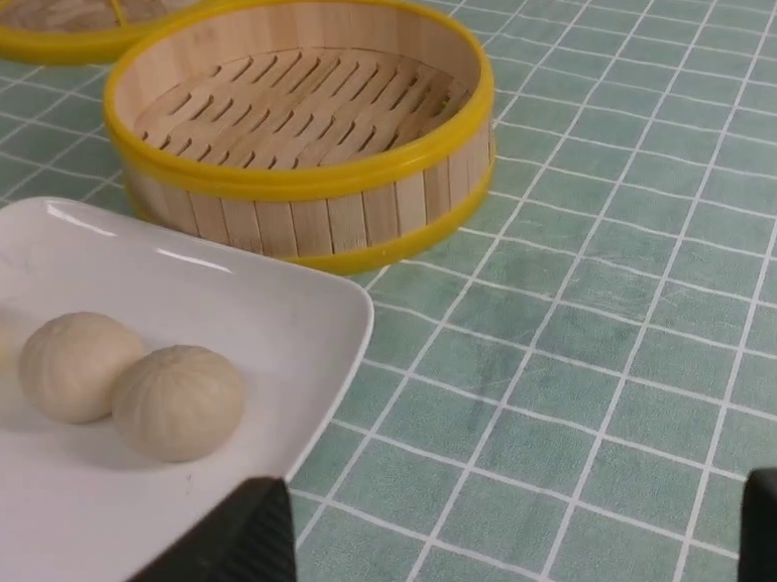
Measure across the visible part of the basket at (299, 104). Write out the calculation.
Actual size ≈ 20.7 cm
Opposite edges: (109, 133), (490, 133)
Size in the image = 490 − 109 = 381 px
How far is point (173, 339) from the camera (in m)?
0.456
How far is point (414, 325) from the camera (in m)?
0.468
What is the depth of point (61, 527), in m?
0.374
